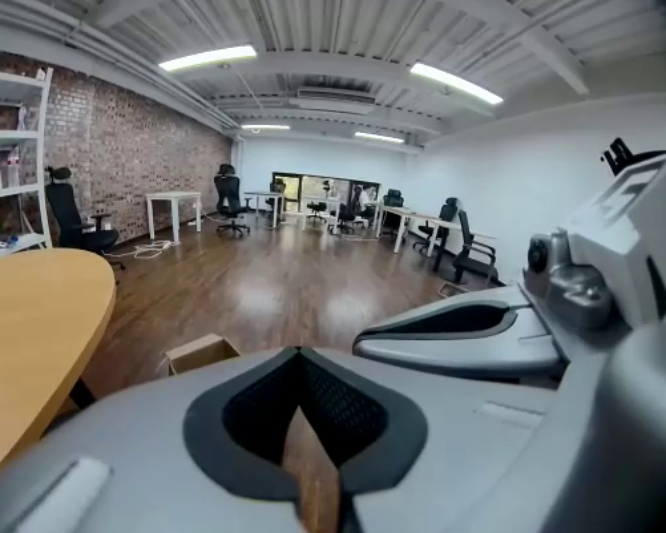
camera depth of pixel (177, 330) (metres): 1.08
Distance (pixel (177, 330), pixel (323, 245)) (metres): 2.68
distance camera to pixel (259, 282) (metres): 1.93
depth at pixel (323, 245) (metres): 3.47
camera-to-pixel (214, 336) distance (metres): 0.93
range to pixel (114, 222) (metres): 1.72
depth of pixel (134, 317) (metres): 1.03
